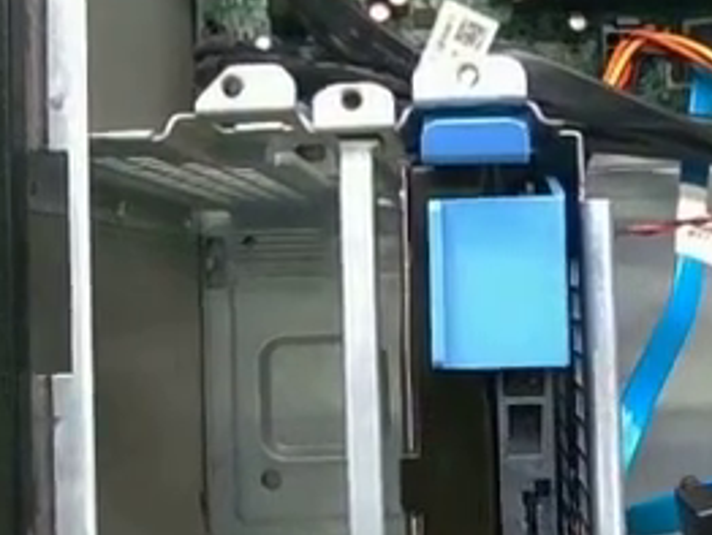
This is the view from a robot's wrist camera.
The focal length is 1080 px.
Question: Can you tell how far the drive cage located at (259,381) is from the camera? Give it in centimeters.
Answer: About 32.3 cm.

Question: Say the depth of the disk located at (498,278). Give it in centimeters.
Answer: About 16.2 cm.

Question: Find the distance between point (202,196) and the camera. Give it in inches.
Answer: About 11.1 in.

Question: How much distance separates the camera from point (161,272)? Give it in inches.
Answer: About 11.2 in.

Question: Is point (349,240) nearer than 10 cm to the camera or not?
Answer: No.

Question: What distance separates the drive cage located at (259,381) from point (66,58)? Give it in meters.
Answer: About 0.175 m.

